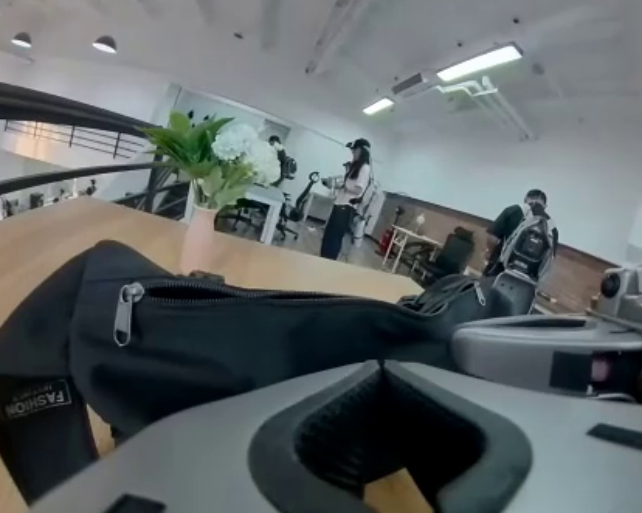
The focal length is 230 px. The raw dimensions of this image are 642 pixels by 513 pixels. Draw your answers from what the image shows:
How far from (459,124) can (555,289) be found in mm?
3402

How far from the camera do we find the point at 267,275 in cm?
54.9

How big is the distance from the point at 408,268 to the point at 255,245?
12.846ft

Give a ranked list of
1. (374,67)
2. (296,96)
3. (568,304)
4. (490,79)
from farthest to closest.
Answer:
(296,96)
(374,67)
(490,79)
(568,304)

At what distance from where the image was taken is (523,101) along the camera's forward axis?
210.6 centimetres

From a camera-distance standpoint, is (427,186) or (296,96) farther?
(296,96)

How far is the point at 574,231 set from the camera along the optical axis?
1.72 m

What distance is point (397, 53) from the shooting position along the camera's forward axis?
2857mm

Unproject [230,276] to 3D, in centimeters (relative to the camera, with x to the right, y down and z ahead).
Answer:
(-18.8, 4.2, 48.6)

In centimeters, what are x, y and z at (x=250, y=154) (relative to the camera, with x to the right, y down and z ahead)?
(-11.5, -15.8, 35.4)

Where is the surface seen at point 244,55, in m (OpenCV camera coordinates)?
(-2.034, -4.619, 4.481)

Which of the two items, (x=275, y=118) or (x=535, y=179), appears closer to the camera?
(x=535, y=179)

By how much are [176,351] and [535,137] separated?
404.6cm

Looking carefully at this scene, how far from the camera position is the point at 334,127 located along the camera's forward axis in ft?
17.18

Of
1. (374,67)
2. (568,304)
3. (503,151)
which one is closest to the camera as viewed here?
(568,304)

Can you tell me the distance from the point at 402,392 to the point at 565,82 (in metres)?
3.44

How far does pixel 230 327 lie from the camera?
0.12 m

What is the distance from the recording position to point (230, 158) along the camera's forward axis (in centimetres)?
34.4

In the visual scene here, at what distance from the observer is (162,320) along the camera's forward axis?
0.428 ft

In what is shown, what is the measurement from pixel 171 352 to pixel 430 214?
4565 mm

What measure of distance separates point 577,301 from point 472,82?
9.389 ft

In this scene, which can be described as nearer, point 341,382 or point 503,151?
point 341,382

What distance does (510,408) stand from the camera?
4.5 centimetres
